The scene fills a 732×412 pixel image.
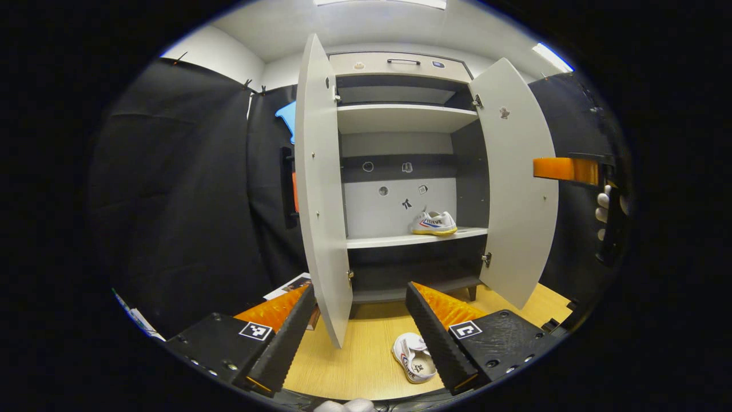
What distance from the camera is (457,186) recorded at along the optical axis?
2.129 feet

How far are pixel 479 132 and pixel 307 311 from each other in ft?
2.045

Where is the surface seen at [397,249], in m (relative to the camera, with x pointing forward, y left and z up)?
(0.688, -0.128, -0.177)

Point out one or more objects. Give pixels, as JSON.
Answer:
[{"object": "wooden tabletop", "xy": [366, 366]}]

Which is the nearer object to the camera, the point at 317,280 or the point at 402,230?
the point at 317,280

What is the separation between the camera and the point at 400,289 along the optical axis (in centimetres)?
50.2

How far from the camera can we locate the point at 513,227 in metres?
0.350

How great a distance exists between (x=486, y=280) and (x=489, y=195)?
0.302 metres

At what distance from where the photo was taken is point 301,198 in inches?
8.48

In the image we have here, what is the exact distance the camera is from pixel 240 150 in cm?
72.4

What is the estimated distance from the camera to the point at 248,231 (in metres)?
0.789

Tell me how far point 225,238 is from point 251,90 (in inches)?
36.70

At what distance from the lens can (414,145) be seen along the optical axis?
64.8 centimetres

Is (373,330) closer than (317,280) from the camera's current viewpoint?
No

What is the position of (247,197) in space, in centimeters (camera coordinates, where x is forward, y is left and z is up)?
(79.3, 59.8, 6.9)

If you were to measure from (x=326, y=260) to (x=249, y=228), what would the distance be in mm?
742

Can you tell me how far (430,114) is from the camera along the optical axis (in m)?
0.423

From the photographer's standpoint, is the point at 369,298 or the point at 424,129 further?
the point at 424,129
